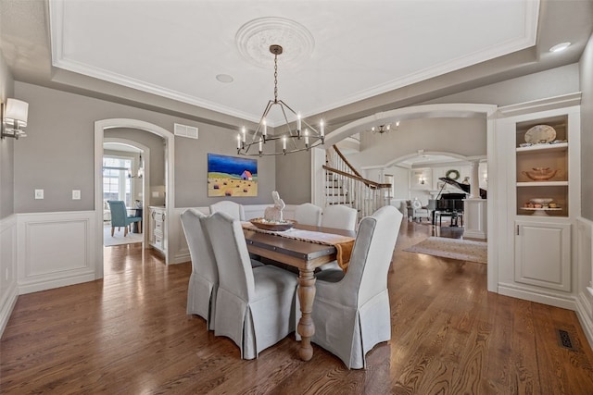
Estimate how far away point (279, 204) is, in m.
2.81
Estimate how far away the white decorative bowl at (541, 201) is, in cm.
285.9
